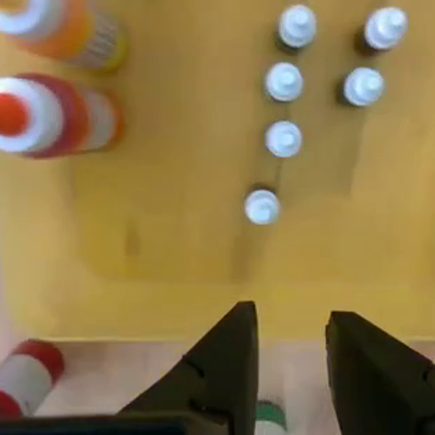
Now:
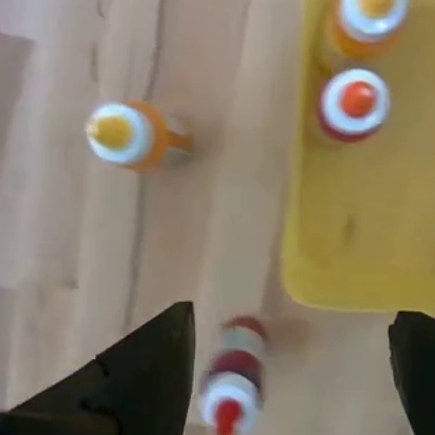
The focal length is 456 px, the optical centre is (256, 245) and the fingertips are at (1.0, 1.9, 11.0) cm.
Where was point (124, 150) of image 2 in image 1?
out of view
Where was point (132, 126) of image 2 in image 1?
out of view
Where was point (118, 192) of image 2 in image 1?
out of view
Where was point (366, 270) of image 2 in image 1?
[159, 281]
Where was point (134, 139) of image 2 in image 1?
out of view
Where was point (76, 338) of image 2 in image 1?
out of view
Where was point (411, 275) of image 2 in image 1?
[209, 283]
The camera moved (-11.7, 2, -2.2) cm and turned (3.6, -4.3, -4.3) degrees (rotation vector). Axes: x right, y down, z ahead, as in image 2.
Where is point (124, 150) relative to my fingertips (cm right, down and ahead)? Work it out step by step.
Same point in image 1: out of view, so can't triangulate
Estimated depth: about 20.7 cm
Right of the camera = (x - centre x) * depth / focal length = (124 - 256) * 20.7 / 456 = -6.0 cm
Down from the camera = (y - centre y) * depth / focal length = (150 - 245) * 20.7 / 456 = -4.3 cm
From the fingertips = (right, down, depth) - fingertips = (-6.0, -4.3, 20.7) - (1.0, 1.9, 11.0) = (-7.0, -6.2, 9.7) cm
Between the fingers? no
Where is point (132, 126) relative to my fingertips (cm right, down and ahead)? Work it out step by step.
Same point in image 1: out of view, so can't triangulate
Estimated depth: about 20.6 cm
Right of the camera = (x - centre x) * depth / focal length = (132 - 256) * 20.6 / 456 = -5.6 cm
Down from the camera = (y - centre y) * depth / focal length = (126 - 245) * 20.6 / 456 = -5.4 cm
From the fingertips = (right, down, depth) - fingertips = (-5.6, -5.4, 20.6) - (1.0, 1.9, 11.0) = (-6.6, -7.3, 9.6) cm
Between the fingers? no
